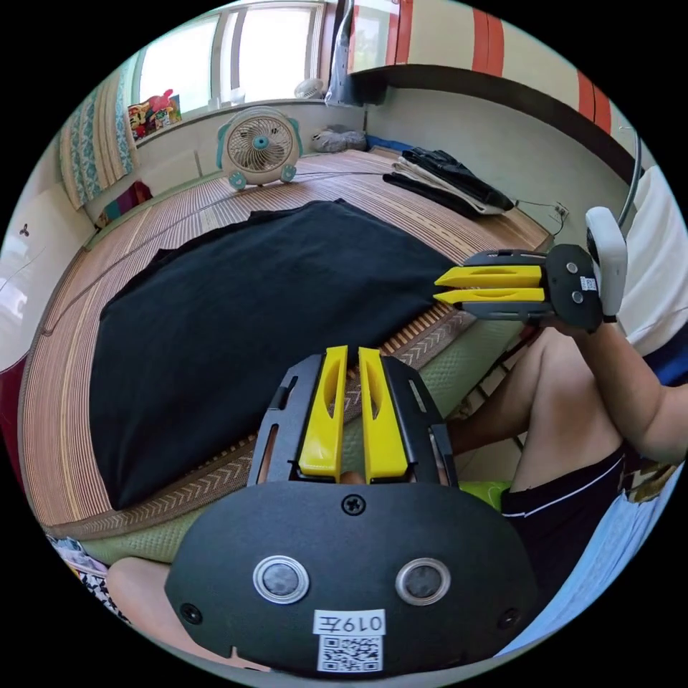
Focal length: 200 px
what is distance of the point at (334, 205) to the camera Approx. 47.2 cm
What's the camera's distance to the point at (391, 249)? Approx. 37.3 cm
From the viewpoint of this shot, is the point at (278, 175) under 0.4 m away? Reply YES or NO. NO
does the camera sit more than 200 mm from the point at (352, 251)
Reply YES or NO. YES
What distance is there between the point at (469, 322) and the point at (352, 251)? Approx. 25.4 cm
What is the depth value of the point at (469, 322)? Approx. 32.1 cm
